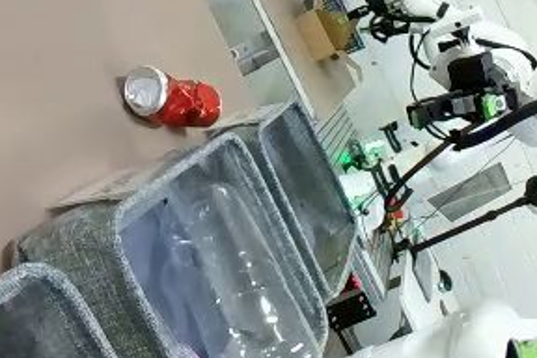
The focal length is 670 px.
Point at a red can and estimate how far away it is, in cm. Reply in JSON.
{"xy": [163, 97], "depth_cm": 66.2}
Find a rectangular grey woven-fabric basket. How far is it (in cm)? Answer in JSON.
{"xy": [27, 347], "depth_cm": 34.4}
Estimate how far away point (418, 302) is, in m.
2.405
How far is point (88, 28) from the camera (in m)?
0.660
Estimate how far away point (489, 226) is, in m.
3.381
